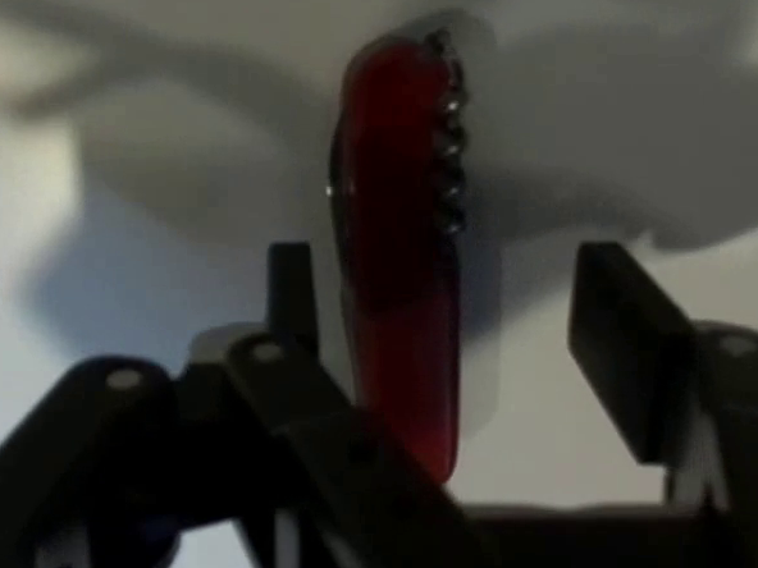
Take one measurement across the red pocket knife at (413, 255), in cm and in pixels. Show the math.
Real span: about 2.2 cm
Edge pixels: (339, 254), (456, 256)
Span in the image = sqrt((456 - 339)^2 + (256 - 254)^2) = 117 px
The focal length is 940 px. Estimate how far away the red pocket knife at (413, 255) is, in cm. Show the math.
Distance = focal length * real span / span in the image = 940 * 2.2 / 117 = 17.7 cm
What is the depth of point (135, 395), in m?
0.114
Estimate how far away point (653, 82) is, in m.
0.181
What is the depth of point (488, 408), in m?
0.198
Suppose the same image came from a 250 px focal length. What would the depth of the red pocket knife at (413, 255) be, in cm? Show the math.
Distance = focal length * real span / span in the image = 250 * 2.2 / 117 = 4.7 cm
